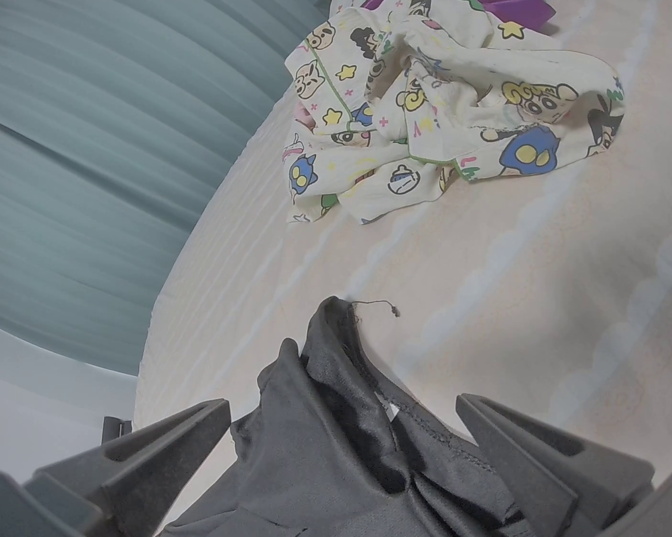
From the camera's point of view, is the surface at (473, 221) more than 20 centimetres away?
No

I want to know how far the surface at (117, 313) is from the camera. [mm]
1452 millimetres

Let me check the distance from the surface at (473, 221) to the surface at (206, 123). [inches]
56.6 inches

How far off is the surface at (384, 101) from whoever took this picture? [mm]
179 millimetres

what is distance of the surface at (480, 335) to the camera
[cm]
11.6 centimetres

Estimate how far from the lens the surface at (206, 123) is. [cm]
111.3 centimetres

